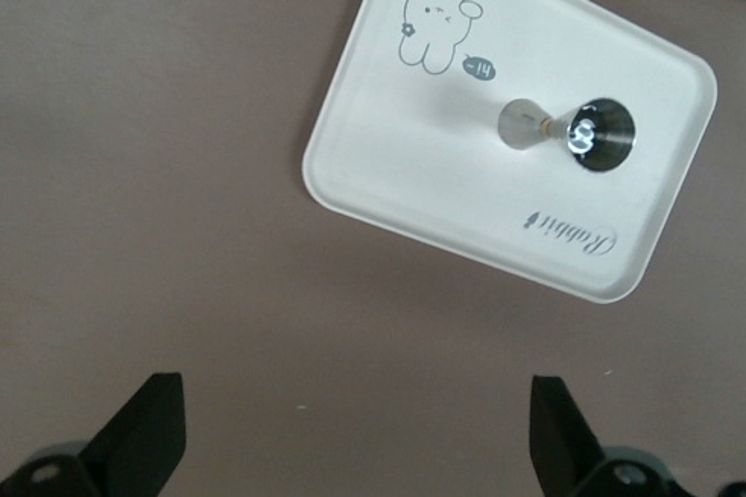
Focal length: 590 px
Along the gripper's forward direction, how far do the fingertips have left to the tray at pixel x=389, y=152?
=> 29.4cm
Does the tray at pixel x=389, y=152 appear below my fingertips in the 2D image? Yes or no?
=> no
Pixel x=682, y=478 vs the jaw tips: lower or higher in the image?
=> lower
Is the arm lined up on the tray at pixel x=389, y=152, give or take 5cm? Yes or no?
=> no
